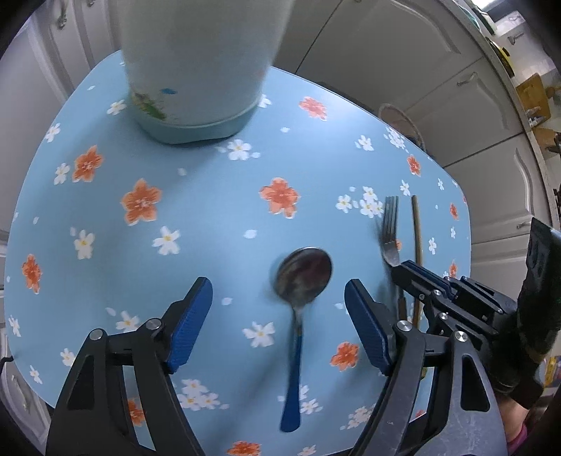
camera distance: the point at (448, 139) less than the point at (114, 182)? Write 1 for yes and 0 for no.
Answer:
0
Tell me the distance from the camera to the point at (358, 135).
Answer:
199 millimeters
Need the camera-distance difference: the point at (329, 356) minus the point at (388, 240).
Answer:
-33 millimeters
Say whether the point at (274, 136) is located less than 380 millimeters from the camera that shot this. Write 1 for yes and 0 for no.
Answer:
1
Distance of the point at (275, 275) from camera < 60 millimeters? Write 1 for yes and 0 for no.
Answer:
0
